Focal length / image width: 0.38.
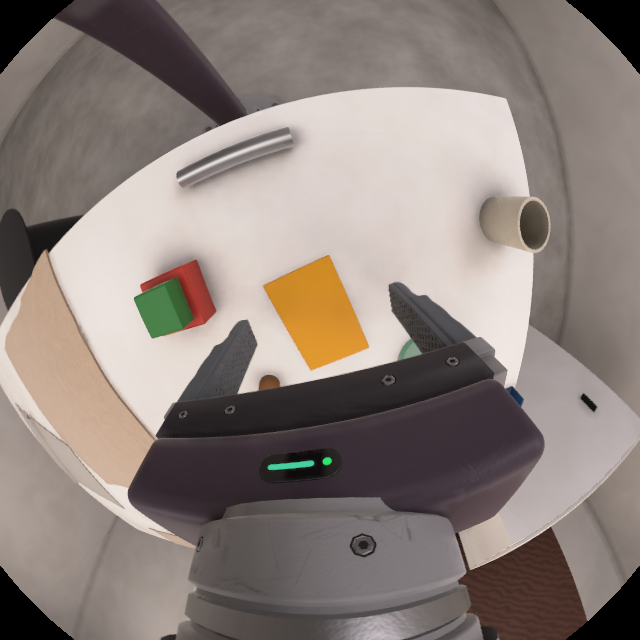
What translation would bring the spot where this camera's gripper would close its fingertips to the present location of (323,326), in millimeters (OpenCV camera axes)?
(3, 9, 41)

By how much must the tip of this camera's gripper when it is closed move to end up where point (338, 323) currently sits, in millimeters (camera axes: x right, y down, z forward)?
(17, 7, 40)

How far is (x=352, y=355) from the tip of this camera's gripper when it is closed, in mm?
77

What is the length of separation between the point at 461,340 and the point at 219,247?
19.7 cm

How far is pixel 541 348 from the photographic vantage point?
2.646 ft

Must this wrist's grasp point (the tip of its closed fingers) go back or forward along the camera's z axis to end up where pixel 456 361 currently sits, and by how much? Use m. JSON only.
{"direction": "back", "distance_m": 0.122}

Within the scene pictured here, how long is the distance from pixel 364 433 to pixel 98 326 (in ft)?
1.153

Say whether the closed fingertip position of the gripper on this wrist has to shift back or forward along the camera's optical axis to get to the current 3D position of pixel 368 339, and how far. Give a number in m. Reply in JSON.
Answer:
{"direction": "forward", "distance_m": 0.050}

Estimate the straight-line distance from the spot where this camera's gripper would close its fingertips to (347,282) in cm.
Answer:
4.7

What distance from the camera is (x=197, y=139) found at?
15.5cm

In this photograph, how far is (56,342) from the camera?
23.4 centimetres

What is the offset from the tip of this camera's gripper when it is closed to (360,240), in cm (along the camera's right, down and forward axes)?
(3.4, -6.4, 1.1)

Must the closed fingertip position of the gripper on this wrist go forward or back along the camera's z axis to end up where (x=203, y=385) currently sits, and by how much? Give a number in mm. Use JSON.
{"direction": "back", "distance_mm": 75}

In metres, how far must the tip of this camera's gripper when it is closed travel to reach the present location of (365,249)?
0.071

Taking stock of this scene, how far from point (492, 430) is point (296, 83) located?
3.685ft

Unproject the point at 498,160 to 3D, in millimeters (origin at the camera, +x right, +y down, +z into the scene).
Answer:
(178, -159, 158)

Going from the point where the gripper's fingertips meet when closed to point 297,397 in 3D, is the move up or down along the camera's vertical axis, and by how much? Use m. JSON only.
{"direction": "down", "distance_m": 0.027}

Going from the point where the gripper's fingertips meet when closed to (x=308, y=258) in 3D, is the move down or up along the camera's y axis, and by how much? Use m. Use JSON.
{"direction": "up", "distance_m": 0.049}

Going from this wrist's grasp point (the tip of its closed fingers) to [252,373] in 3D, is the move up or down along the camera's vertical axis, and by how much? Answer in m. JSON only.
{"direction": "down", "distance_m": 0.061}

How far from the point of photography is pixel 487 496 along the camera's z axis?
0.034 metres
